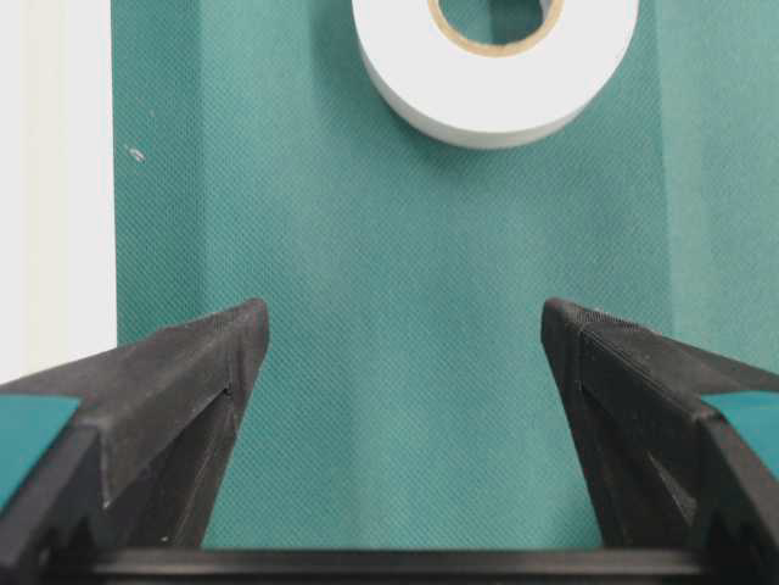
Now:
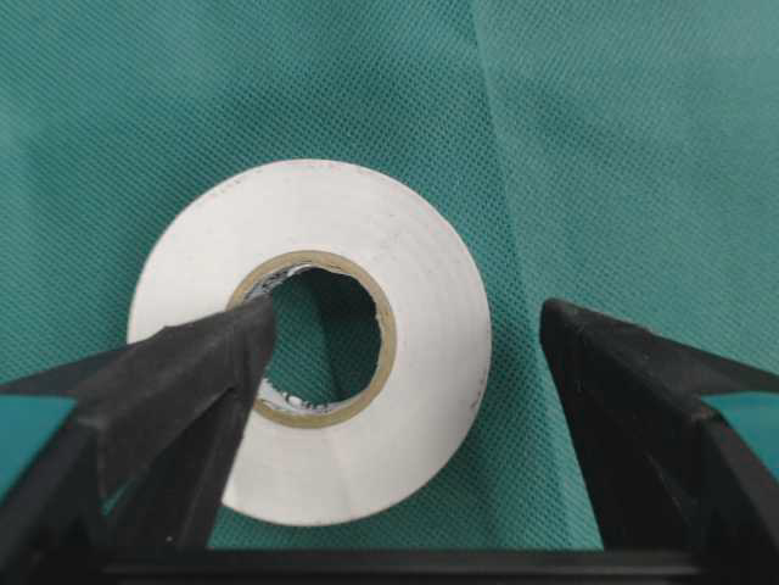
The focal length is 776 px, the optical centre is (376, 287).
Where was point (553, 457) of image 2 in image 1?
[657, 133]
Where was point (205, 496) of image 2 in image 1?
on the gripper
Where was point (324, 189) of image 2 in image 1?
out of view
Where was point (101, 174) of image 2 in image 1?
out of view
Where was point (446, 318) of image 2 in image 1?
out of view
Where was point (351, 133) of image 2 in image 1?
out of view
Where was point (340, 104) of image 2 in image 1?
out of view
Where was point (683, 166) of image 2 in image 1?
out of view
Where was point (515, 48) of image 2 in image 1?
out of view
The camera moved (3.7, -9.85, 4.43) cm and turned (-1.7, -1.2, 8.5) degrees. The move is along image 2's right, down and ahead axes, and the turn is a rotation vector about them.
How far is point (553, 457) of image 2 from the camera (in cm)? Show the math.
Same point in image 1: (657, 133)
Lens distortion: small
Corrected for the turn = (657, 133) rotated by (1.7, 1.2, -8.5) degrees = (650, 66)
Parallax in y = 66 - 457 = -391 px
Pixels from centre = 66 - 287 = -221 px
Depth = (focal length · move down - pixels from centre · move ahead) / parallax = (776 · (-9.85) - (-221) · 4.43) / (-391) = (-7643.6 - (-979.03)) / (-391) = -6664.57 / (-391) = 17.0 cm
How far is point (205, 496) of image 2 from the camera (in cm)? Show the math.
Same point in image 1: it moves with the camera, so can't triangulate
Depth ≈ 13.2 cm
